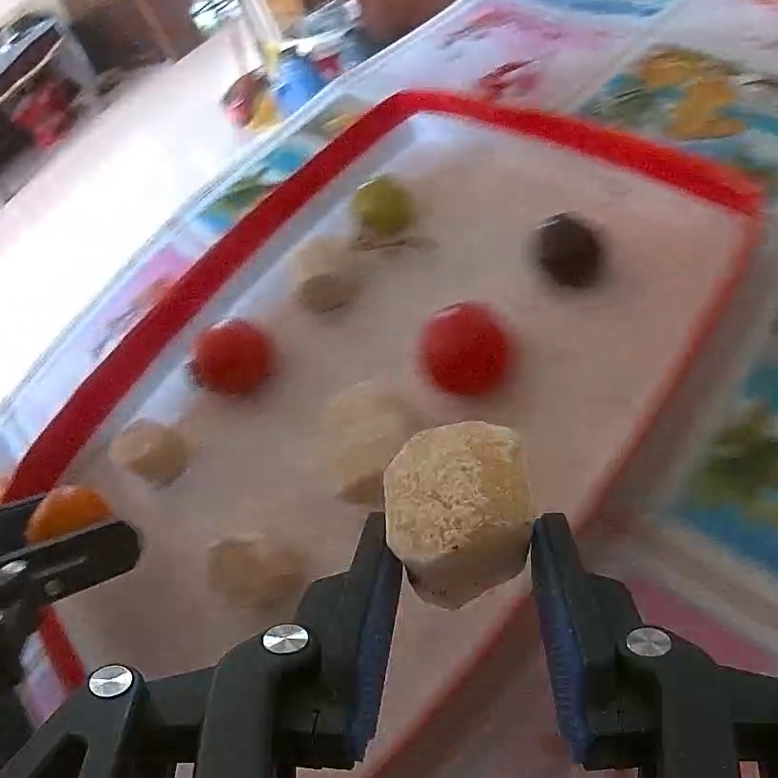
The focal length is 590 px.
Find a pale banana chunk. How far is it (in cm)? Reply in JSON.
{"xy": [457, 510], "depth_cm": 10.7}
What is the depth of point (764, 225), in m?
0.218
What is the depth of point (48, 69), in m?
2.780
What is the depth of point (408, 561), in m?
0.105
